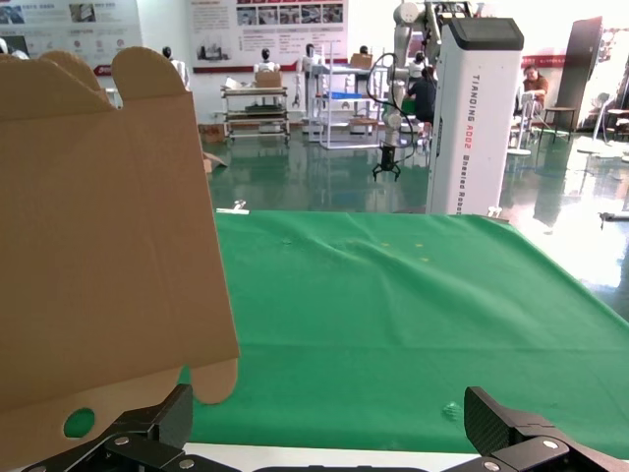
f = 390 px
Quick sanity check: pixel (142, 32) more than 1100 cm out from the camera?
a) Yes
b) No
b) No
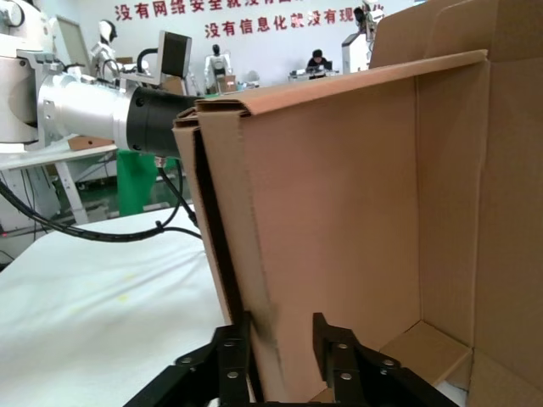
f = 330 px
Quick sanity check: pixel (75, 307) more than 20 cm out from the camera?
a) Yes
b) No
a) Yes
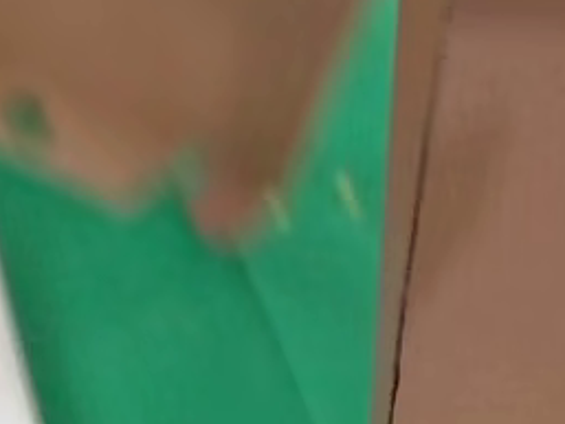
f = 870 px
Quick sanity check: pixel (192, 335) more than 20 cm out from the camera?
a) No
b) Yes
b) Yes
